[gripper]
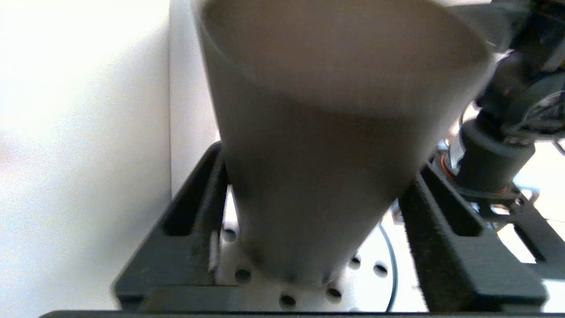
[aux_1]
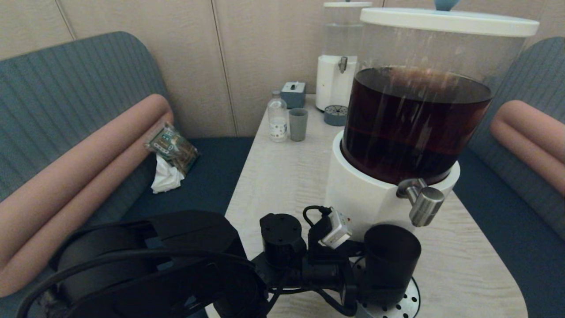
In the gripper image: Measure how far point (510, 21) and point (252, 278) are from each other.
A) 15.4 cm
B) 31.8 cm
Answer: B
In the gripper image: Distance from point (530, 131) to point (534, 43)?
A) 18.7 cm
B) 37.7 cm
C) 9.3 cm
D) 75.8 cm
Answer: C
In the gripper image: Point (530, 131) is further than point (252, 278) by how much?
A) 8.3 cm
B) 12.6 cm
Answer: B
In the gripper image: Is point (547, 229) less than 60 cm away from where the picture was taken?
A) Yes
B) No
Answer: A
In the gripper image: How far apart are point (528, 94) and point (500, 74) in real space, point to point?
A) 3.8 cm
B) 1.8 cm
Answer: A
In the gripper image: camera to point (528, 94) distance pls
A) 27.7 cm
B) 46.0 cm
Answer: A
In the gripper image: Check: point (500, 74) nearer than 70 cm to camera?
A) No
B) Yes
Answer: B
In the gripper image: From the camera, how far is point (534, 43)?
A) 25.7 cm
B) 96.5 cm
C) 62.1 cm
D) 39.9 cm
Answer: A
